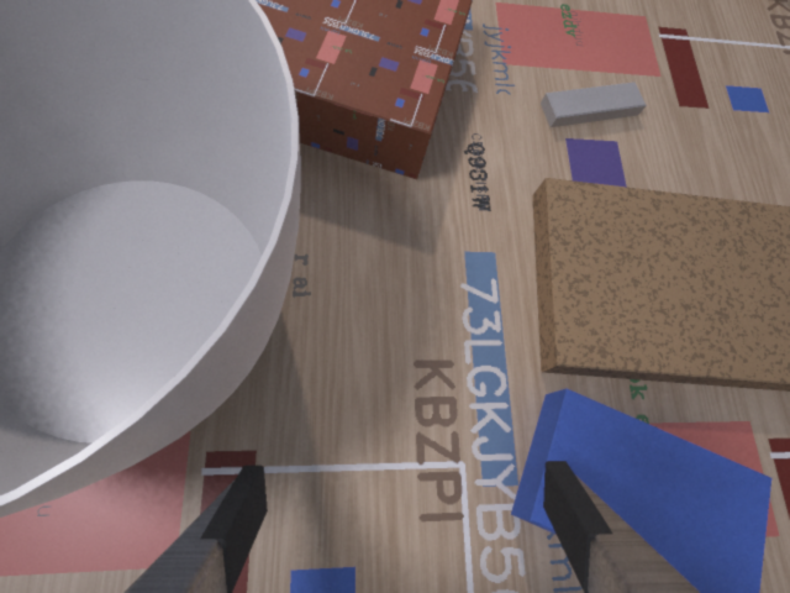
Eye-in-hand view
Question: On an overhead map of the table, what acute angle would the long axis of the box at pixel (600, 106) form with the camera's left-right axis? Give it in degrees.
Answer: 14

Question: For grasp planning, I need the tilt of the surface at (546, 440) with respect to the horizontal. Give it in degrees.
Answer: 89

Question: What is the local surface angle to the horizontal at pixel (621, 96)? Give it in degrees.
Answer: 0

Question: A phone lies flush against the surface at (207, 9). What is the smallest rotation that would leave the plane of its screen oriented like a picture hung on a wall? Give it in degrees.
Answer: 5

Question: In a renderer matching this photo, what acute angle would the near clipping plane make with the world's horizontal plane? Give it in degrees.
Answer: 20

